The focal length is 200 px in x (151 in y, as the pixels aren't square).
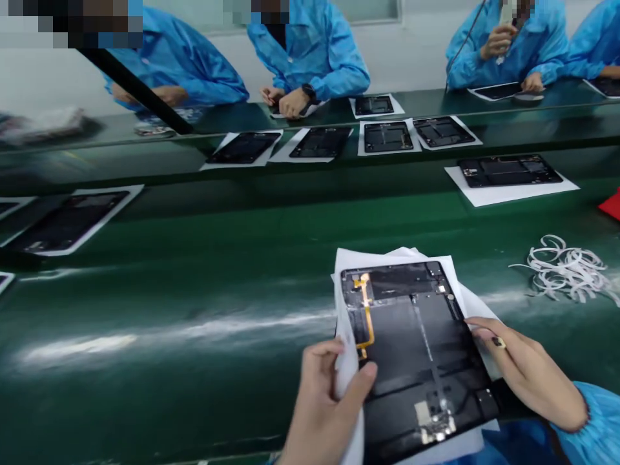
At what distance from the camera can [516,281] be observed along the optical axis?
0.239m

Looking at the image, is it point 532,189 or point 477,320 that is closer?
point 477,320

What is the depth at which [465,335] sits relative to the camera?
211 millimetres

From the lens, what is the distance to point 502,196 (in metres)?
0.332

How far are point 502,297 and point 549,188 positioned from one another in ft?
1.239

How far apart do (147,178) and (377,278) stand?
0.771m

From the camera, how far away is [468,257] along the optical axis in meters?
0.296

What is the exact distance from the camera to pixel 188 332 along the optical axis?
43.7 centimetres

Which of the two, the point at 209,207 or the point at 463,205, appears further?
the point at 209,207

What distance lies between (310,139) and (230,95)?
635 millimetres

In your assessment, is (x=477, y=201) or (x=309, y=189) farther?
(x=309, y=189)

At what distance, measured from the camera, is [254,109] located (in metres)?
1.214

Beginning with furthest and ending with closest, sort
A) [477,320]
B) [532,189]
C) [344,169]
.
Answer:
[344,169], [532,189], [477,320]

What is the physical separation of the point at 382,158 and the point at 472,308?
563mm

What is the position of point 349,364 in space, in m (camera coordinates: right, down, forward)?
(0.039, 0.181, 0.213)

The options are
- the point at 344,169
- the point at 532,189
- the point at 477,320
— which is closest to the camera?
the point at 477,320

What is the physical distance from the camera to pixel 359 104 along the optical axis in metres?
0.844

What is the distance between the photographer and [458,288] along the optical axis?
26.5 cm

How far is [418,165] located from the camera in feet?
1.650

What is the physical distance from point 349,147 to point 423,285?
61.5 cm

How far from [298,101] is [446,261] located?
36.42 inches

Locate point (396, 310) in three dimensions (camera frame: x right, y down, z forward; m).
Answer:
(0.105, 0.137, 0.244)

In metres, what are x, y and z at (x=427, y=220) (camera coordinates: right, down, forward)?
(0.236, -0.034, 0.376)
